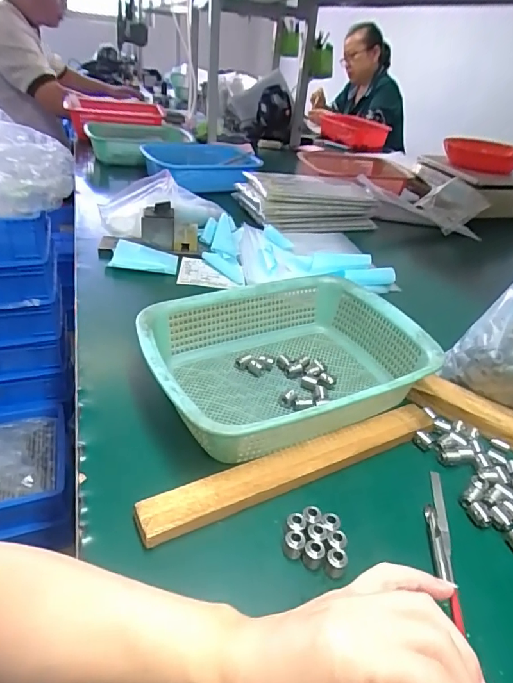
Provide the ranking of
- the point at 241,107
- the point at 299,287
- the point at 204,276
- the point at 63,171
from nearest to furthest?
1. the point at 299,287
2. the point at 204,276
3. the point at 63,171
4. the point at 241,107

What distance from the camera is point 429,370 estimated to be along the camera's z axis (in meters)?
0.457

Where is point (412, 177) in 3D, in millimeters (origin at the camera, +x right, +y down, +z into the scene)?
(400, -423, 1158)

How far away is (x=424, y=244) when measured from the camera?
1.067 metres

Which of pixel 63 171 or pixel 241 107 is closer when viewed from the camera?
pixel 63 171

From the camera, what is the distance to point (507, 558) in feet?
1.257

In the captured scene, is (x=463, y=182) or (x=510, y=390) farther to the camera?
(x=463, y=182)

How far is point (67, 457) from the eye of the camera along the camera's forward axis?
111.1 centimetres

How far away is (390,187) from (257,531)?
102.3 cm

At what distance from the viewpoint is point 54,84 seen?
5.142 feet

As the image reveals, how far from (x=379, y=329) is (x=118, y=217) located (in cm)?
54.0

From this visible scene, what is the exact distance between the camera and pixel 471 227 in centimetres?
106.4

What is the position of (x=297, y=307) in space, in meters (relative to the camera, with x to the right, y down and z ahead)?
(0.056, -0.046, 0.611)

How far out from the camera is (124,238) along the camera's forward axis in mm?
794

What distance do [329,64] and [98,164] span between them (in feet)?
2.384

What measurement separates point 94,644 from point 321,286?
460 millimetres

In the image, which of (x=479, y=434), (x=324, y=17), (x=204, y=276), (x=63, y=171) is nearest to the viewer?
(x=479, y=434)

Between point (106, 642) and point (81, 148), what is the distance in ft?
4.605

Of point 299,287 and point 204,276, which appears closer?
point 299,287

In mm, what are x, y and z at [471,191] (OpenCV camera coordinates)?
(508, -354, 1064)

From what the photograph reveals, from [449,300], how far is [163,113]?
105.1 centimetres

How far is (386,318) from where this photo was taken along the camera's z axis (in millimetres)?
542

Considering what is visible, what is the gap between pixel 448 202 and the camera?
3.410ft
